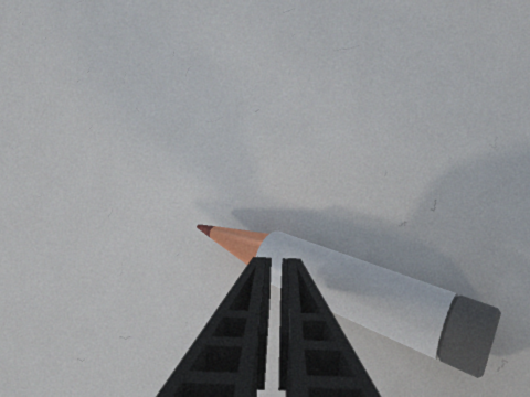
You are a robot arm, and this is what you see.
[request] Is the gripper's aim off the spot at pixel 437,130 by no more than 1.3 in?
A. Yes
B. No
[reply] B
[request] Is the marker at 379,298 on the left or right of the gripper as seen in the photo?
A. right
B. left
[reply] A
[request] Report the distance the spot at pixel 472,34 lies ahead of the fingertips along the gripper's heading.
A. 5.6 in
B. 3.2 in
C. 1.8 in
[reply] C
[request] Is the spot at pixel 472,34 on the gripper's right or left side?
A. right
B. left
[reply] A
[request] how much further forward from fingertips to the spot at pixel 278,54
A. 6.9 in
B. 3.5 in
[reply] B
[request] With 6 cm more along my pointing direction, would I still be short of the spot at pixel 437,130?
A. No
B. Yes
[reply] A
